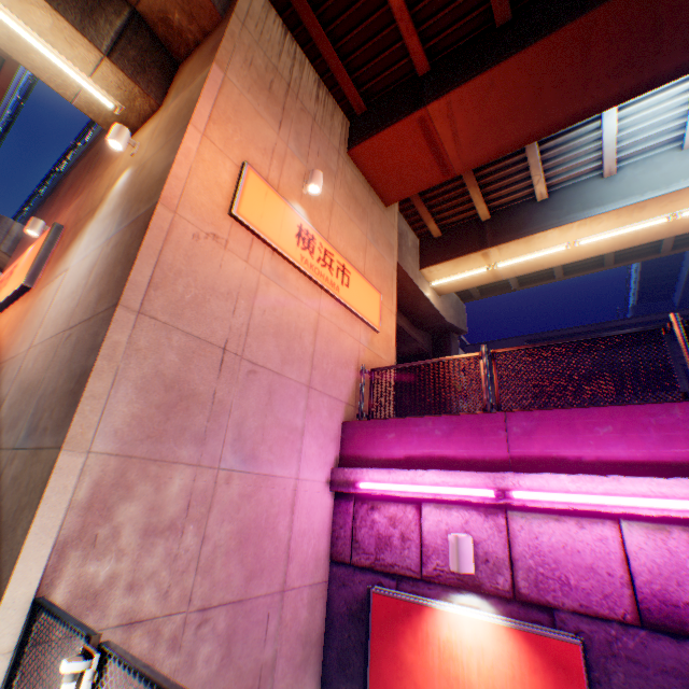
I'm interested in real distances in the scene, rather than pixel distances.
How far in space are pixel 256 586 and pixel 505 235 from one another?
11.7 metres

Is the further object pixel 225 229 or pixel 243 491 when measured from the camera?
pixel 225 229

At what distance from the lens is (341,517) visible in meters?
5.91

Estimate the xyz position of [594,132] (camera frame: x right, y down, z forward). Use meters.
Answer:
(6.82, -5.77, 9.39)

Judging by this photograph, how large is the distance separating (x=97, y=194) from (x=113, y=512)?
6.82 m

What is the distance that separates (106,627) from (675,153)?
15106 millimetres

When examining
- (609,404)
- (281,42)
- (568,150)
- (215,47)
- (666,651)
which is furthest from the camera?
(568,150)

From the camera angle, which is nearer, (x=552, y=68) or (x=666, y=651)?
(x=666, y=651)

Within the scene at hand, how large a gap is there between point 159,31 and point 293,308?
20.3 feet

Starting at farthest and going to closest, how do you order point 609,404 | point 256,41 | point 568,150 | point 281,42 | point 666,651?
1. point 568,150
2. point 281,42
3. point 256,41
4. point 609,404
5. point 666,651

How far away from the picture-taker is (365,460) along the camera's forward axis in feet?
20.1

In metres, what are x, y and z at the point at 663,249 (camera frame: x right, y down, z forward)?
(12.15, -3.63, 13.12)

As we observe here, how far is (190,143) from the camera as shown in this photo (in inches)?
192

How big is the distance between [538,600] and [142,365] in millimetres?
5333

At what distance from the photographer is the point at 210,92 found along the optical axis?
5363 mm

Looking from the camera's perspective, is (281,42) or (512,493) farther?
(281,42)

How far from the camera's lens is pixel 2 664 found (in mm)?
2617

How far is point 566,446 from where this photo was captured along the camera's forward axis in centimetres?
452

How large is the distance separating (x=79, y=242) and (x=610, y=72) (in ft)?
35.4

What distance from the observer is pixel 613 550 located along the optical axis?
3.87 metres

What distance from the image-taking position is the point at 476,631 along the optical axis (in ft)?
13.8

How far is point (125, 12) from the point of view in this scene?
6.39m

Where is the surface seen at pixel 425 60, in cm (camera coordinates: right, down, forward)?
(188, -655, 795)
